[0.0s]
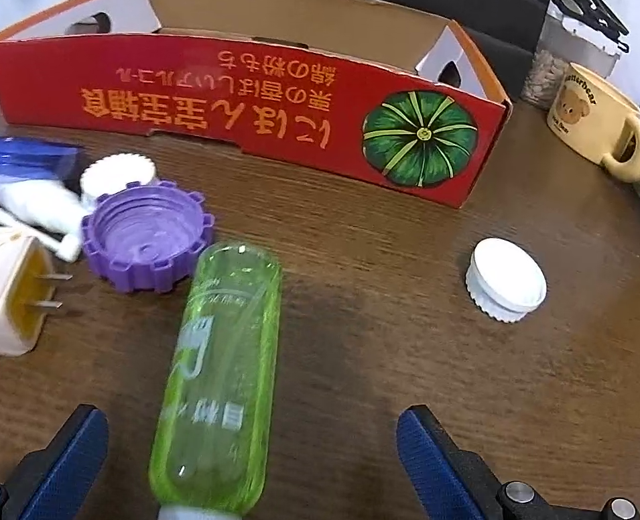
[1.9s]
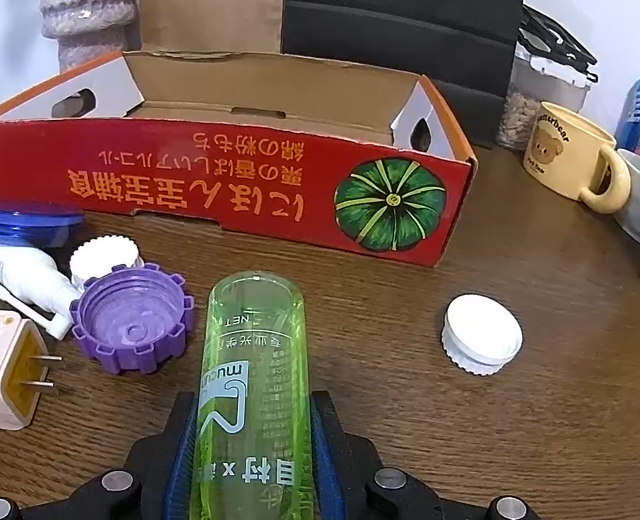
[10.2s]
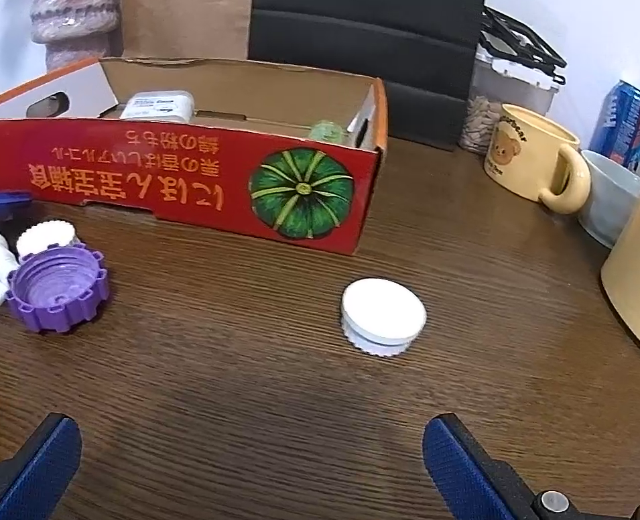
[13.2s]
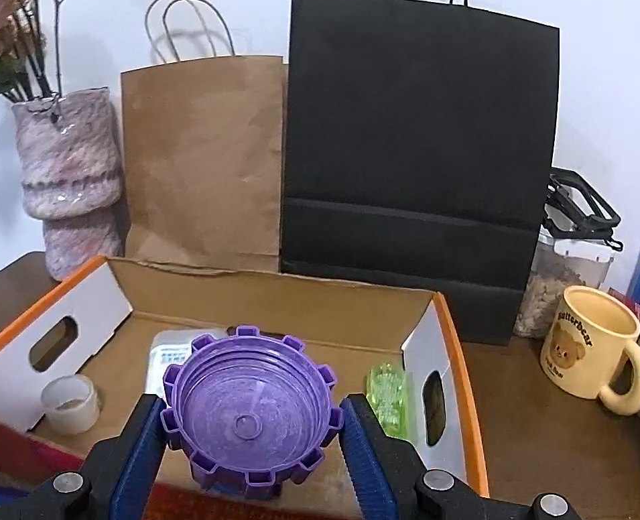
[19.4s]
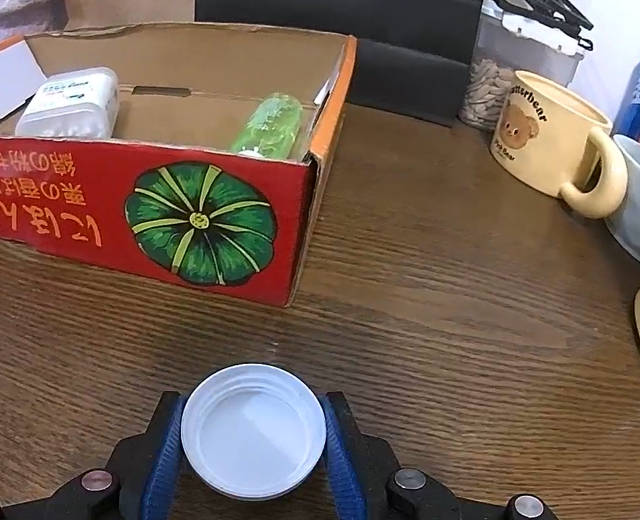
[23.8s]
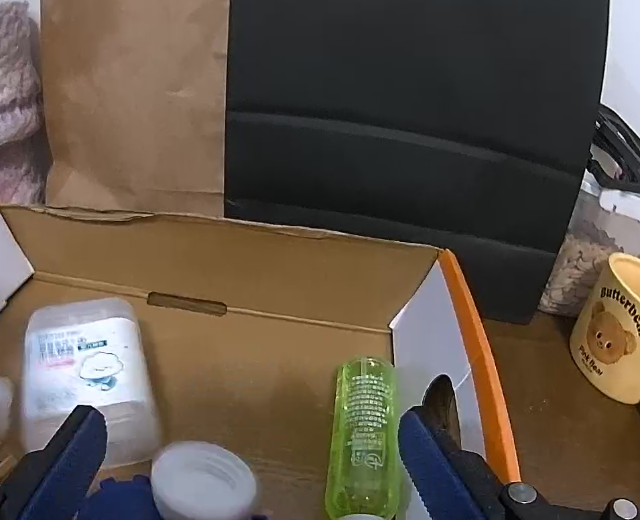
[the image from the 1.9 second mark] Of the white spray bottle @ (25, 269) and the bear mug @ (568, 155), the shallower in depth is the white spray bottle.
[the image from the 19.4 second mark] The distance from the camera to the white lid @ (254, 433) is 103mm.
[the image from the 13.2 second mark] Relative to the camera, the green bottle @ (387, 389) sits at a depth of 284mm.
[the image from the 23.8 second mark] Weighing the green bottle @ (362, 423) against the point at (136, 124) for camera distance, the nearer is the green bottle @ (362, 423).
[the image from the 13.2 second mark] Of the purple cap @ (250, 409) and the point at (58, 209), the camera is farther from the point at (58, 209).
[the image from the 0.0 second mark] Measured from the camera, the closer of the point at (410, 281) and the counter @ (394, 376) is the counter @ (394, 376).
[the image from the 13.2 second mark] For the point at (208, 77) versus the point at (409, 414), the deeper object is the point at (208, 77).
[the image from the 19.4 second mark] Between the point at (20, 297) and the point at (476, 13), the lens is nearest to the point at (20, 297).
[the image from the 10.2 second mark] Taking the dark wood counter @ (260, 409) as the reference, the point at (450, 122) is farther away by 278mm.
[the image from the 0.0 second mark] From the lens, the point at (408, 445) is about 106mm away.
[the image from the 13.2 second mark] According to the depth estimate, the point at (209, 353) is 120mm from the camera.
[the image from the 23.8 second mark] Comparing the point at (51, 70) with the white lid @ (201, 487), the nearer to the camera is the white lid @ (201, 487).
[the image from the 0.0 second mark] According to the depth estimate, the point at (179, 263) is 144mm from the camera.
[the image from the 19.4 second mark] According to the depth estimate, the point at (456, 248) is 221mm from the camera.
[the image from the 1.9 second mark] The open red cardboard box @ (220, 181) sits 216mm from the camera.
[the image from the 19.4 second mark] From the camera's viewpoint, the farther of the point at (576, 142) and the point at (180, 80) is the point at (180, 80).
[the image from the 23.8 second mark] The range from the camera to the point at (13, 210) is 241mm.
